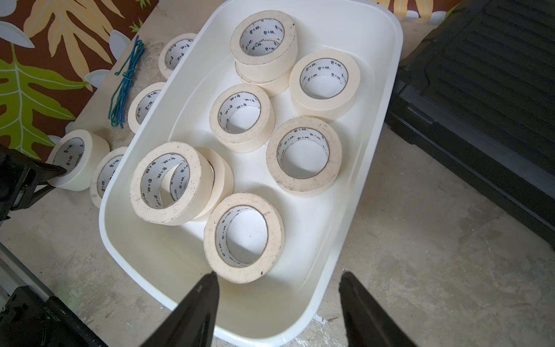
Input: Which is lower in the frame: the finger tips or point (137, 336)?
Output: point (137, 336)
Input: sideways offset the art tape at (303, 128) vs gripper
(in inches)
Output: right 1.6
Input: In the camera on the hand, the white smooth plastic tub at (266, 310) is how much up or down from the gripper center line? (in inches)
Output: down 6.3
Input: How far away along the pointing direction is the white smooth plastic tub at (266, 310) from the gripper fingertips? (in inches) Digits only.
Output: 3.2
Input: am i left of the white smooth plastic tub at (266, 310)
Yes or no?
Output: no
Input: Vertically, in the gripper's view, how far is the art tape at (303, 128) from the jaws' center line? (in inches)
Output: up 0.3
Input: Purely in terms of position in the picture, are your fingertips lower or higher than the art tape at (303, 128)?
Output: lower
